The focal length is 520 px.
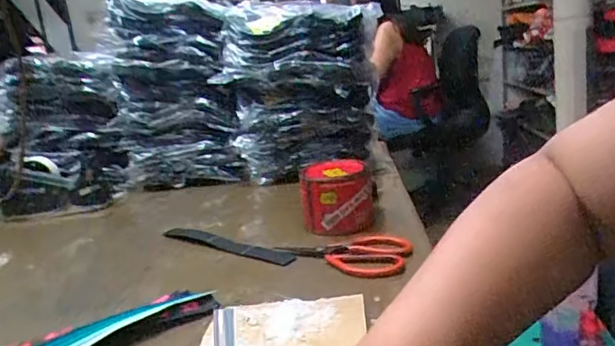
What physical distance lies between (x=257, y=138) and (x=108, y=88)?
326mm

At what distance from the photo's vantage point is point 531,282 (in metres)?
0.31

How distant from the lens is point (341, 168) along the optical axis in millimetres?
802

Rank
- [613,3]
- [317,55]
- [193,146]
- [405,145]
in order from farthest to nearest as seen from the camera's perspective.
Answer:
[405,145]
[613,3]
[193,146]
[317,55]

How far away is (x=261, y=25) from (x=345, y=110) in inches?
8.74

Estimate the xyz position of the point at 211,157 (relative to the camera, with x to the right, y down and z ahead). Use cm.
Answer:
(-19.9, -3.3, 106.9)

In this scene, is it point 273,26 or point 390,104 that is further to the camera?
point 390,104

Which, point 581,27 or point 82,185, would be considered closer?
point 82,185

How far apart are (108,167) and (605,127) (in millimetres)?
989

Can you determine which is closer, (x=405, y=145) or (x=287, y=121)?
(x=287, y=121)

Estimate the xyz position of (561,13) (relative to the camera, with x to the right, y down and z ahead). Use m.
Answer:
(0.984, -0.619, 2.001)

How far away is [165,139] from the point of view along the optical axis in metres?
1.07

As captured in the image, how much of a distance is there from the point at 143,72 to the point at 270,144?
0.28 m

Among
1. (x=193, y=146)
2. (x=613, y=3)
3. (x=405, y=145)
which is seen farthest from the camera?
(x=405, y=145)

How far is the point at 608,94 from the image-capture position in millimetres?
2009

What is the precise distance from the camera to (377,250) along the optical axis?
26.02 inches

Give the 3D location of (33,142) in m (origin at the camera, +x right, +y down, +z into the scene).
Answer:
(-0.589, -0.065, 1.107)

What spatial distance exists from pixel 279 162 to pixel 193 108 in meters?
0.20

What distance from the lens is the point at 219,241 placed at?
760mm

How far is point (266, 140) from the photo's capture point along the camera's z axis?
102.9 centimetres

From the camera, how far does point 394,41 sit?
2583 mm

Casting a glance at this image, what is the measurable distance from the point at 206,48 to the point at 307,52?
0.657 feet

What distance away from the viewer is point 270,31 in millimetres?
962
